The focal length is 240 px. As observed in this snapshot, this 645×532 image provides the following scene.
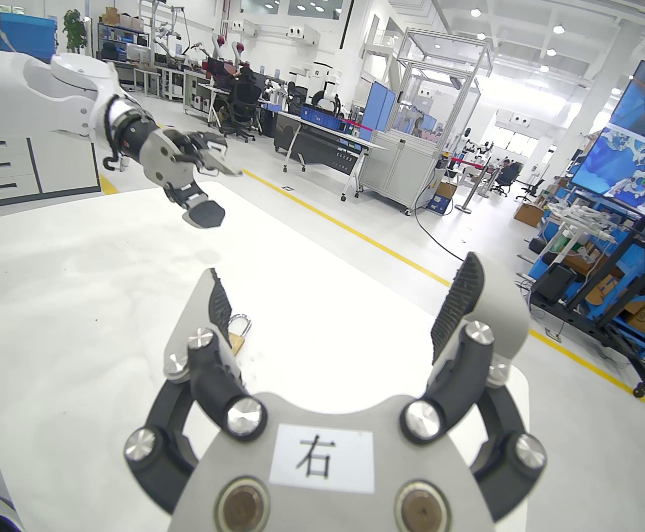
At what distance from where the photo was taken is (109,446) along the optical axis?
0.22 m

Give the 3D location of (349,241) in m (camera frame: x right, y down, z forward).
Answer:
(0.230, -0.126, 2.354)

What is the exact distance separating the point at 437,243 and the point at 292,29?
655.6 centimetres

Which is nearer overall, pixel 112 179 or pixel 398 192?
pixel 112 179

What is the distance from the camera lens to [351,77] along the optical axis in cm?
635.9

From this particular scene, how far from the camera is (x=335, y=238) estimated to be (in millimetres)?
2339

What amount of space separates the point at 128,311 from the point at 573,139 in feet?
26.71

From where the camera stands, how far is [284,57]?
6.26 meters

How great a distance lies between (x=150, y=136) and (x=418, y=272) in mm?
2196

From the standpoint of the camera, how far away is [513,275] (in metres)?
2.66

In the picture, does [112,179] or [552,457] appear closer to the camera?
[552,457]

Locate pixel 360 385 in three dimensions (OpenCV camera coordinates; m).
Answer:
(0.050, 0.197, 0.353)

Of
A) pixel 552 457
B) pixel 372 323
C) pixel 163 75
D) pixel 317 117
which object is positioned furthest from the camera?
pixel 163 75

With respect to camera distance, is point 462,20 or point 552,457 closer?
point 552,457

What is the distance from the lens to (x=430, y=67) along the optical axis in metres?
2.71

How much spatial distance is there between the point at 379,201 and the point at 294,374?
11.485 ft

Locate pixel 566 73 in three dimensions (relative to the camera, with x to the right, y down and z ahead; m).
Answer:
(5.469, -4.133, 4.879)

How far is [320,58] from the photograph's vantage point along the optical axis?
6.25 m

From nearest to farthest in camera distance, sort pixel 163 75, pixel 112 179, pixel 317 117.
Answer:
pixel 112 179 → pixel 317 117 → pixel 163 75

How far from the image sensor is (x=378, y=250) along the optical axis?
2.34 meters

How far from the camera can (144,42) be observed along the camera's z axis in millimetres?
4920

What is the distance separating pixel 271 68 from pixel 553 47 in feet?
21.96

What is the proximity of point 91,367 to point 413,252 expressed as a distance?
8.327ft
